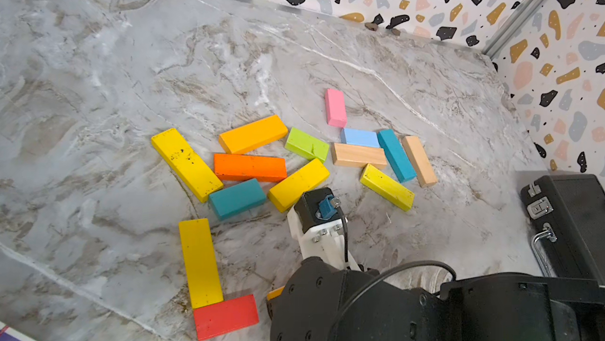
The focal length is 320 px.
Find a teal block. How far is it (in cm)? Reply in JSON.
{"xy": [235, 199], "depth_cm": 38.0}
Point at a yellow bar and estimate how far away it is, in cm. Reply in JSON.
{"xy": [204, 284], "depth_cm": 32.9}
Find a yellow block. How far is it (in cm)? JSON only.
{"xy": [169, 142], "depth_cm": 37.4}
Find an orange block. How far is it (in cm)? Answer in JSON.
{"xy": [235, 168], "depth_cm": 39.6}
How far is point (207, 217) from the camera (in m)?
0.371
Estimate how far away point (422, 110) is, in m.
0.620
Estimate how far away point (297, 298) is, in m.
0.189
